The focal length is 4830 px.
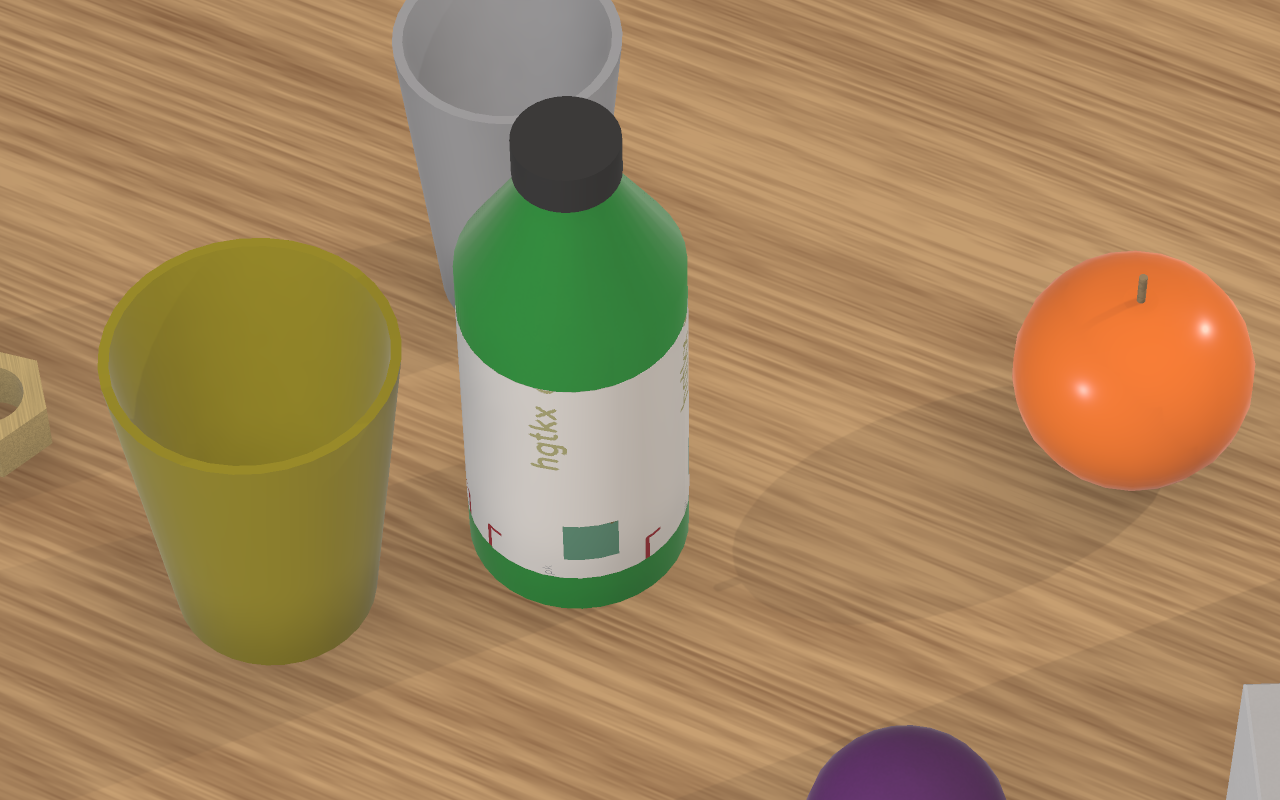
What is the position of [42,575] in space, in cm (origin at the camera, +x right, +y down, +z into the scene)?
(-17.4, 5.1, 140.4)

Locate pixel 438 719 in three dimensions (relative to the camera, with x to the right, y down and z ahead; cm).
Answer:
(-5.7, 9.1, 137.1)

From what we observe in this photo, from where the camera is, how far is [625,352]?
1308 millimetres

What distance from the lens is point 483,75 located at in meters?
1.437

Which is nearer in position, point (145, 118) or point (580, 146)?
point (580, 146)

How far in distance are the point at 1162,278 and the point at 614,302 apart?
0.179 metres

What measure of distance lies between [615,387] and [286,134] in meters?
0.232

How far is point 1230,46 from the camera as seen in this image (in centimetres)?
152.7

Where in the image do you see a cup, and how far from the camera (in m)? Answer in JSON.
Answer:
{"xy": [259, 396], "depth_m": 1.383}

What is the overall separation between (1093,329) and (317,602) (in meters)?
0.234

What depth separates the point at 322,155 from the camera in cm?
150.3

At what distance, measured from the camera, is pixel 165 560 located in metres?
1.364

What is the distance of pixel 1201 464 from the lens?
1.394 metres

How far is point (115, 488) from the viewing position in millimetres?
1424

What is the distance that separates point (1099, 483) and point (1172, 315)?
0.056 m

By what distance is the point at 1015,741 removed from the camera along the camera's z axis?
4.476 feet

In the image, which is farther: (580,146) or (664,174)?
(664,174)

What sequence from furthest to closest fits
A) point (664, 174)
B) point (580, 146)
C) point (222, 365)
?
1. point (664, 174)
2. point (222, 365)
3. point (580, 146)
